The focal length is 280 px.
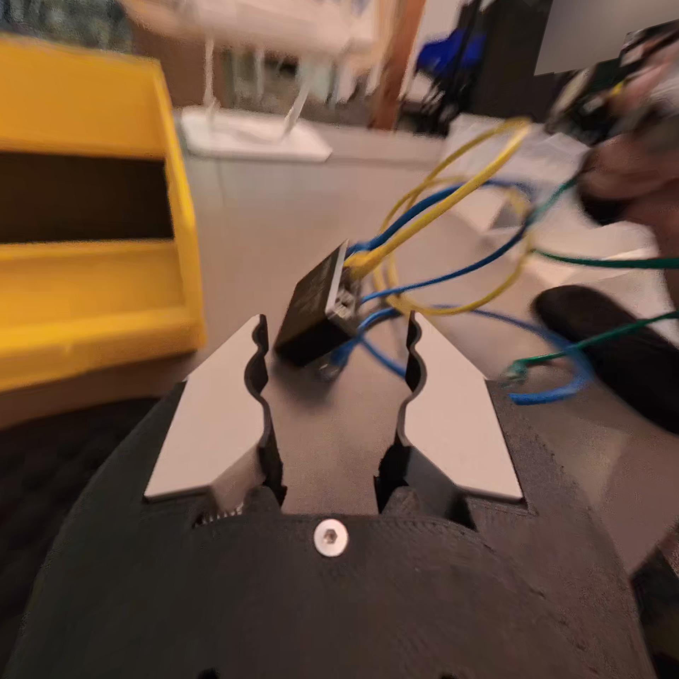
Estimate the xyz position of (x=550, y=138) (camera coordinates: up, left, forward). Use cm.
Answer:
(34.7, -36.4, 49.0)

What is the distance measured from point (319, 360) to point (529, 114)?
1293 mm

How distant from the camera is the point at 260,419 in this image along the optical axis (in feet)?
0.254

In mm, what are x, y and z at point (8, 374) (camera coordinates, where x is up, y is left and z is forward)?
(-18, 166, 142)

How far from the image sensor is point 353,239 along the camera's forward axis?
352mm

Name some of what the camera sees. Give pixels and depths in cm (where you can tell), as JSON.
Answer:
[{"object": "black switch", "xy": [315, 307], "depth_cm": 18.7}, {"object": "green cord", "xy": [603, 338]}, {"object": "desk", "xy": [257, 227], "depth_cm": 32.7}]

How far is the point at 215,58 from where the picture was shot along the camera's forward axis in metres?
2.022

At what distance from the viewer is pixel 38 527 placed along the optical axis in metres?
0.121

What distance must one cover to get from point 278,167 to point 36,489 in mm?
453

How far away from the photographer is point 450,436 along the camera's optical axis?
7.2cm

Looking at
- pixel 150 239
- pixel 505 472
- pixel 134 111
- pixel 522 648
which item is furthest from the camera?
pixel 134 111

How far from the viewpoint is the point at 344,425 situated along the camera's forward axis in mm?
199

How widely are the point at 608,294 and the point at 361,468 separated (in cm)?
38.6

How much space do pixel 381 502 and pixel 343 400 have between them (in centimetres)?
7.0

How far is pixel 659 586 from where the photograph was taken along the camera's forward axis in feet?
0.856

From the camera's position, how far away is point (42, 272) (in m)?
0.225

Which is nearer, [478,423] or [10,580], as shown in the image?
[478,423]

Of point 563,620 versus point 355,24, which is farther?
point 355,24
